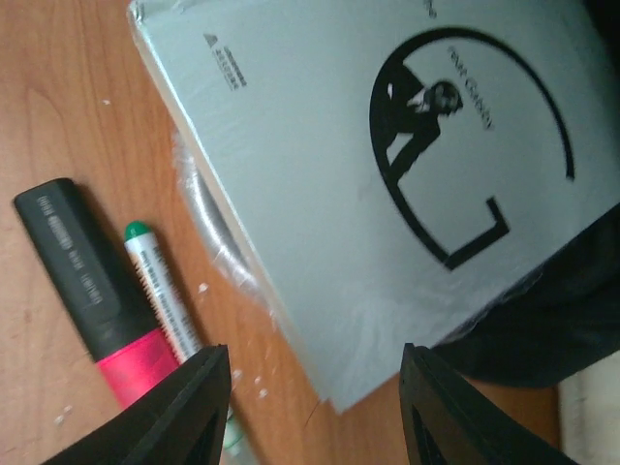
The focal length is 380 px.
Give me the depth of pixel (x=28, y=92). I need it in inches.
6.3 inches
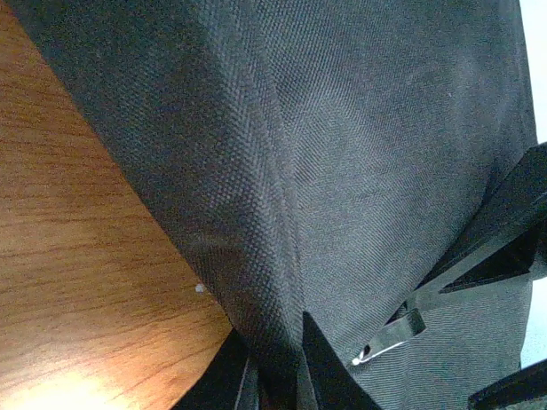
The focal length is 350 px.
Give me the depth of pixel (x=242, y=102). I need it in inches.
3.1 inches
